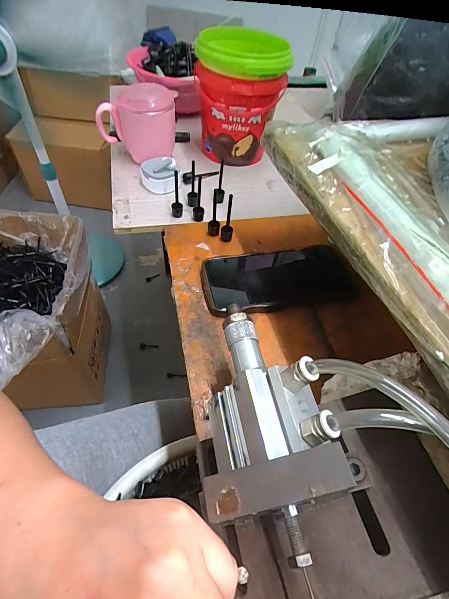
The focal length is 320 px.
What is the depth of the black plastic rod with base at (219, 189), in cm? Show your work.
Edge pixels: (220, 162), (221, 203)
Actual size ≈ 5.7 cm
Apparent size = √((221 - 220)² + (203 - 162)²) = 41 px
Depth = focal length · actual size / apparent size = 320 · 5.7 / 41 = 44.5 cm
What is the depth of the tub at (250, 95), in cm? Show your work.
Edge pixels: (243, 27), (243, 167)
Actual size ≈ 21.6 cm
Apparent size = 167 - 27 = 140 px
Depth = focal length · actual size / apparent size = 320 · 21.6 / 140 = 49.4 cm
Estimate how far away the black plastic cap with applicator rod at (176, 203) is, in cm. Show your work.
Edge pixels: (177, 170), (176, 218)
Actual size ≈ 6.2 cm
Apparent size = √((177 - 176)² + (218 - 170)²) = 48 px
Depth = focal length · actual size / apparent size = 320 · 6.2 / 48 = 41.3 cm
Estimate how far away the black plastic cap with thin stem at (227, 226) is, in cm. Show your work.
Edge pixels: (230, 194), (227, 242)
Actual size ≈ 5.9 cm
Apparent size = √((230 - 227)² + (242 - 194)²) = 48 px
Depth = focal length · actual size / apparent size = 320 · 5.9 / 48 = 39.3 cm
